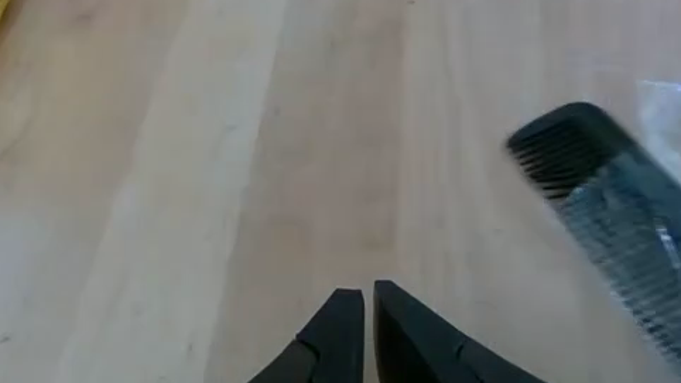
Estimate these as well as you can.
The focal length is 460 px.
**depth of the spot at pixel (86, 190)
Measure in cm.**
It's about 15.2 cm away.

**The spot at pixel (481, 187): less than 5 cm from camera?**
No.

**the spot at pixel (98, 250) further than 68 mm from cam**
Yes.

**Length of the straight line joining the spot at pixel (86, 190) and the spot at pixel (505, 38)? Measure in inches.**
5.9 in or so.

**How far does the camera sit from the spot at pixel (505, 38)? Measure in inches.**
Close to 6.2 in.

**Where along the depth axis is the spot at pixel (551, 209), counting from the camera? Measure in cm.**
It's roughly 12.2 cm from the lens.

